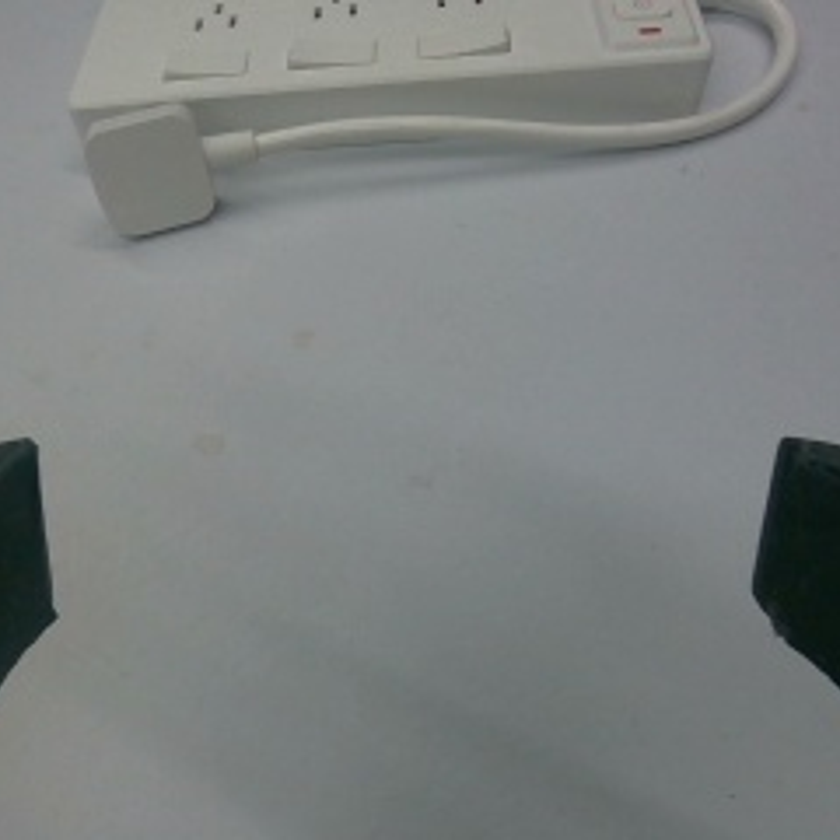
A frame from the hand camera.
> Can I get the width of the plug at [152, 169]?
roughly 3.5 centimetres
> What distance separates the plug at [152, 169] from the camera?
roughly 23.7 centimetres
